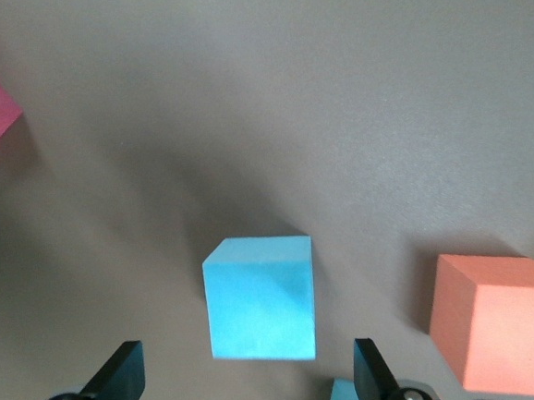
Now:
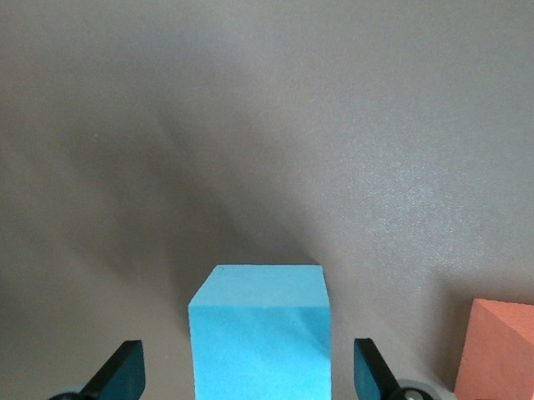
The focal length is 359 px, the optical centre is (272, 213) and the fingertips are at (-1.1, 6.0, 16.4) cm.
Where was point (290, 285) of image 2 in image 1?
[282, 250]
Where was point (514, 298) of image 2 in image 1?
[471, 251]
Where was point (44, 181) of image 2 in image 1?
[83, 183]
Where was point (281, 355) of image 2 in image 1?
[277, 302]
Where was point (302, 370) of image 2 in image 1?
[293, 313]
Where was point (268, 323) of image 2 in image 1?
[266, 278]
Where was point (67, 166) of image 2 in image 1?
[100, 170]
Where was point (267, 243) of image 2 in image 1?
[264, 219]
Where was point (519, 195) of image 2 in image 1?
[470, 166]
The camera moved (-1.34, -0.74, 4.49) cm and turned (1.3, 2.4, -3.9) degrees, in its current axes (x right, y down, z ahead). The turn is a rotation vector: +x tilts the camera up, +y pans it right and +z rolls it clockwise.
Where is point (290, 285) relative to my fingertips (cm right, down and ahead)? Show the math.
In image 1: (282, 250)
Lens distortion: small
With the camera's turn undone = (282, 250) rotated by (-1.3, -2.4, 3.9) degrees = (264, 258)
Disparity in y = 258 - 285 = -27 px
Pixels from centre = 258 - 213 = 45 px
Depth = (focal length · move down - pixels from centre · move ahead) / disparity = (359 · (-0.74) - 45 · 4.49) / (-27) = (-265.66 - 202.05) / (-27) = -467.71 / (-27) = 17.3 cm
Right of the camera = (x - centre x) · depth / focal length = (290 - 272) · 17.3 / 359 = 0.9 cm
Down from the camera = (y - centre y) · depth / focal length = (285 - 213) · 17.3 / 359 = 3.5 cm
Offset = (right, down, depth) - fingertips = (0.9, 3.5, 17.3) - (-1.1, 6.0, 16.4) = (2.0, -2.5, 0.9) cm
Between the fingers? no
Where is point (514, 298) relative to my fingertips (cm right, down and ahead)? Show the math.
In image 1: (471, 251)
Lens distortion: small
With the camera's turn undone = (471, 251) rotated by (-1.3, -2.4, 3.9) degrees = (449, 271)
Disparity in x = 449 - 514 = -65 px
Pixels from centre = 449 - 272 = 177 px
Depth = (focal length · move right - pixels from centre · move ahead) / disparity = (359 · (-1.34) - 177 · 4.49) / (-65) = (-481.06 - 794.73) / (-65) = -1275.79 / (-65) = 19.6 cm
Right of the camera = (x - centre x) · depth / focal length = (514 - 272) · 19.6 / 359 = 13.2 cm
Down from the camera = (y - centre y) · depth / focal length = (298 - 213) · 19.6 / 359 = 4.6 cm
Offset = (right, down, depth) - fingertips = (13.2, 4.6, 19.6) - (-1.1, 6.0, 16.4) = (14.3, -1.4, 3.2) cm
Between the fingers? no
